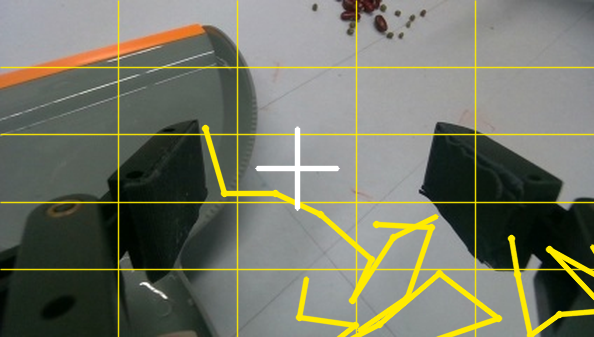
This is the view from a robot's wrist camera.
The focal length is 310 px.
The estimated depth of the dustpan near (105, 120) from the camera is 175 millimetres.
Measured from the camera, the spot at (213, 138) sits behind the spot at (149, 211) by 108 millimetres.
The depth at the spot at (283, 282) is 150 millimetres.
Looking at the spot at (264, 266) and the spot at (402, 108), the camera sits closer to the spot at (264, 266).
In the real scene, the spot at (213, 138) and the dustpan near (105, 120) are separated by 62 millimetres, point to point.
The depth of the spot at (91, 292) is 49 millimetres.
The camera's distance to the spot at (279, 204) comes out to 168 millimetres.
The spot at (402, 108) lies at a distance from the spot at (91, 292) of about 205 millimetres.
